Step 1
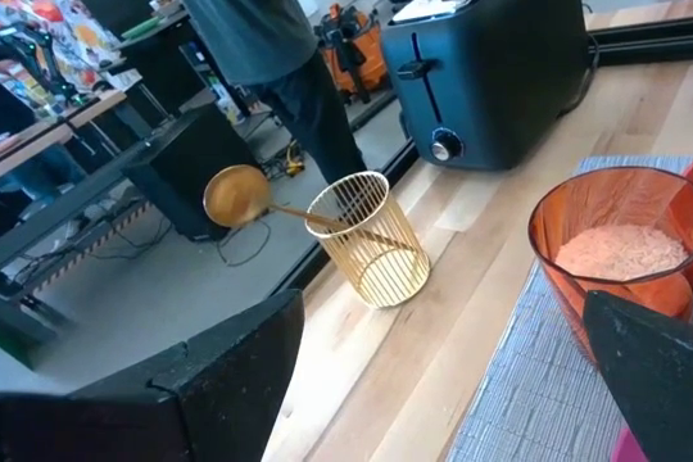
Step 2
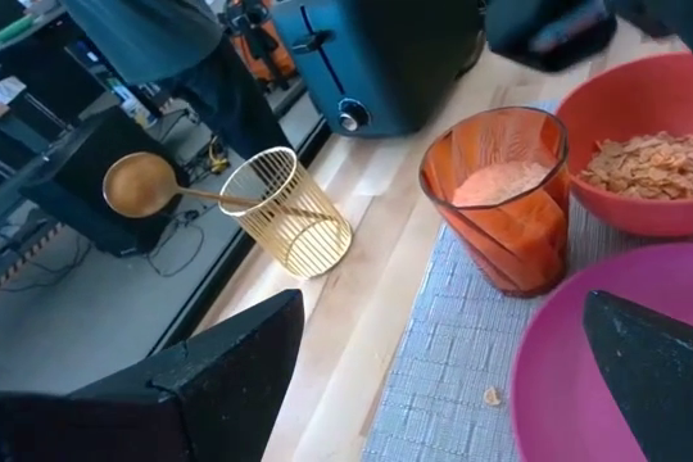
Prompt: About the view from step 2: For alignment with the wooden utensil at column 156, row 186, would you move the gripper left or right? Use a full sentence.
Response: Compared with the jaws, the wooden utensil at column 156, row 186 is off to the left.

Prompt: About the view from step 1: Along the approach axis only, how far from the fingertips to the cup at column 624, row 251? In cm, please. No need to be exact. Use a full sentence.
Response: The cup at column 624, row 251 lies ahead of the gripper tips, along the gripper axis, by 13 centimeters.

